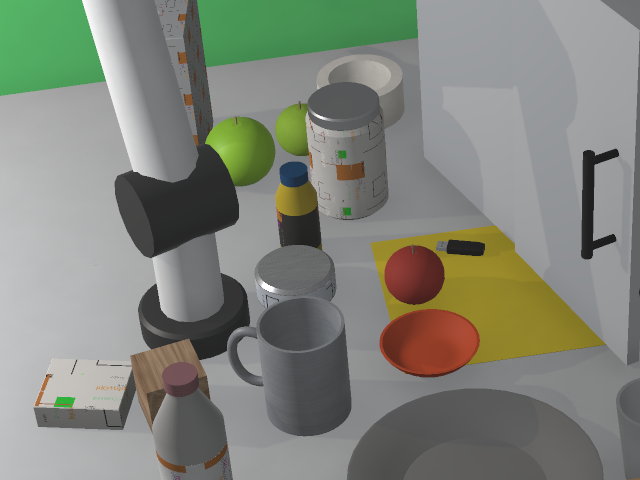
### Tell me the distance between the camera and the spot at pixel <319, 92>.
193 centimeters.

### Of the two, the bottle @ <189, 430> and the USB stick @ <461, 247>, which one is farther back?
The USB stick.

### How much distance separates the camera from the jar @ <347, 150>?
190 centimeters.

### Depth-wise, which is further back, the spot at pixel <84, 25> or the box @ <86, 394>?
The spot at pixel <84, 25>.

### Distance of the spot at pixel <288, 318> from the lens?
170 centimeters.

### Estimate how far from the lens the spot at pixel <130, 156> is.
170 centimeters.

